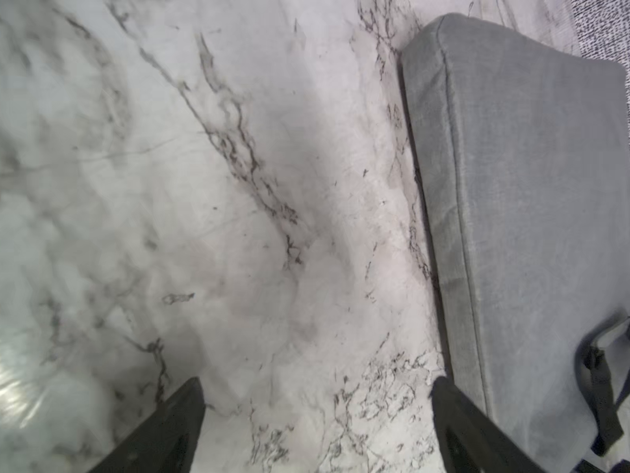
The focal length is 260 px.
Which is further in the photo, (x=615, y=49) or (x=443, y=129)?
(x=615, y=49)

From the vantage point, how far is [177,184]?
102mm

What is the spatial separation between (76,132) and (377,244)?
139 millimetres

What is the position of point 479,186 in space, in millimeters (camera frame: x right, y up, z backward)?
(95, 27, -156)

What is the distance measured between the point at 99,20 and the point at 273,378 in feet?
0.47

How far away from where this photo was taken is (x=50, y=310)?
0.268 feet

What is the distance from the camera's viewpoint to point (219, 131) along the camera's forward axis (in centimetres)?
11.1

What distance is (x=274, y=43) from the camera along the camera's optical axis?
0.12 meters

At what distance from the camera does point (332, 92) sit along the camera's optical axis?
142mm

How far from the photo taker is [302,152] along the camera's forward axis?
0.13 metres

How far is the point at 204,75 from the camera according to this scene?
0.11 meters

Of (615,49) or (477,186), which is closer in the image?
(477,186)

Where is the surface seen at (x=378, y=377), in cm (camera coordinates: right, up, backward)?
(3.6, -7.5, -15.0)

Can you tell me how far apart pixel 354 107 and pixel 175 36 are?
89mm

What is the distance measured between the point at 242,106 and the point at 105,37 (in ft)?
0.16

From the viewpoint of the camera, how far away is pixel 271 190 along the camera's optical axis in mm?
121

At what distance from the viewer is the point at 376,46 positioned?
0.16 m

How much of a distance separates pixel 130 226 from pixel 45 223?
0.073 feet

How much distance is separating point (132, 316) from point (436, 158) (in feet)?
0.54

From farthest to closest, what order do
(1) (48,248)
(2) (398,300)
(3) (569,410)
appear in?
(3) (569,410) → (2) (398,300) → (1) (48,248)

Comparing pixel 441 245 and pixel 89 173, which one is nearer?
pixel 89 173

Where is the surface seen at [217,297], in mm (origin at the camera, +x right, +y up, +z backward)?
(-40, -23, -108)

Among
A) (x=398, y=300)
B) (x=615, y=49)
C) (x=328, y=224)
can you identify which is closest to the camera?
(x=328, y=224)
